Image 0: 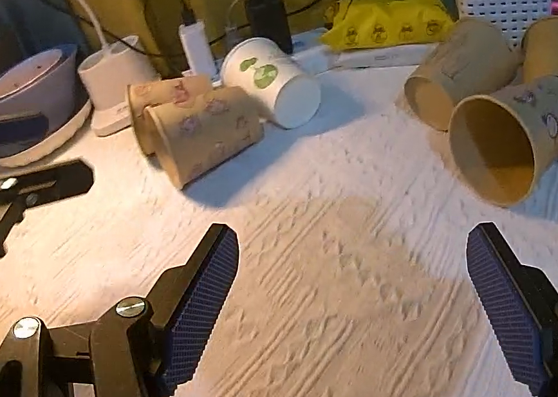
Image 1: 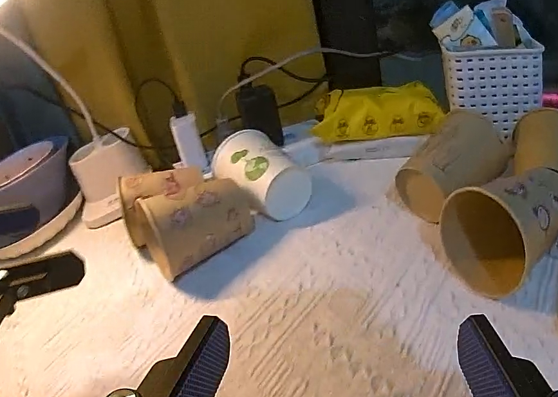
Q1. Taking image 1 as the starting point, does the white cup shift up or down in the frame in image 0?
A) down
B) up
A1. B

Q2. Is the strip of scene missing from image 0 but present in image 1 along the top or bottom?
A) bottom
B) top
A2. B

